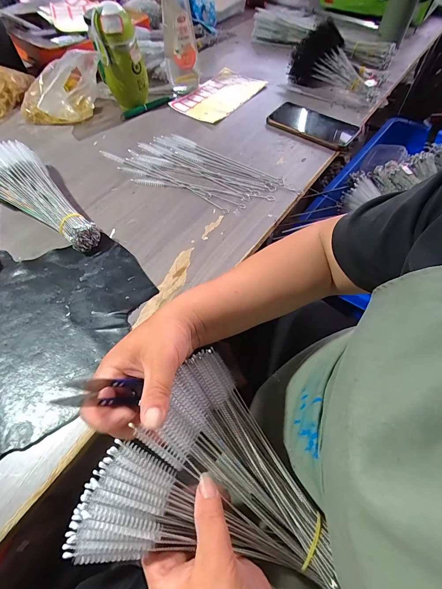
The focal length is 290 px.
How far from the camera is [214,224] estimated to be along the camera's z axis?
17.29 inches

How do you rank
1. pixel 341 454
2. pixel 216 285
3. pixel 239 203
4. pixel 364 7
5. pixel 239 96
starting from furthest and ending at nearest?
pixel 364 7 → pixel 239 96 → pixel 239 203 → pixel 216 285 → pixel 341 454

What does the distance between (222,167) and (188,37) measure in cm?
26.9

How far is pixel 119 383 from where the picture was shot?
23.8cm

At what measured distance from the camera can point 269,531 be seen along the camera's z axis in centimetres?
25.4

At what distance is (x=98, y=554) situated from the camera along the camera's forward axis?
19.6cm

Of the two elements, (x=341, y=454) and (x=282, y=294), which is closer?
(x=341, y=454)

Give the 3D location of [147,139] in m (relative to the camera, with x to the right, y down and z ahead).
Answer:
(-0.135, -0.285, 0.541)

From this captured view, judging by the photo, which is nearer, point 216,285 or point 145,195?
point 216,285

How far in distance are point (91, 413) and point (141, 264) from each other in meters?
0.221

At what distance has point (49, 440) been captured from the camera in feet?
0.959

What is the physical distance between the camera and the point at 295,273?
31.9cm

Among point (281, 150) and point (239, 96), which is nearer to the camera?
point (281, 150)

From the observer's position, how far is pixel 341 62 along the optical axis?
0.599 m

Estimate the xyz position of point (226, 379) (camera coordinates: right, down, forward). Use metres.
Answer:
(0.007, 0.099, 0.339)

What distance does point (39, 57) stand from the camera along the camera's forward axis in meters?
0.687

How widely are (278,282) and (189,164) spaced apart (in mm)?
306

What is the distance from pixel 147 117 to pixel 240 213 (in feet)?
1.006

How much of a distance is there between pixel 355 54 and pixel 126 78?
52.0cm

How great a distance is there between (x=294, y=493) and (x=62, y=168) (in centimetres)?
58.9

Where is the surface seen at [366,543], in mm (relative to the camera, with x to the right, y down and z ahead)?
(78, 134, 158)

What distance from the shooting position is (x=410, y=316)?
0.184 m

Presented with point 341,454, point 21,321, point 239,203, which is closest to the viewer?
point 341,454
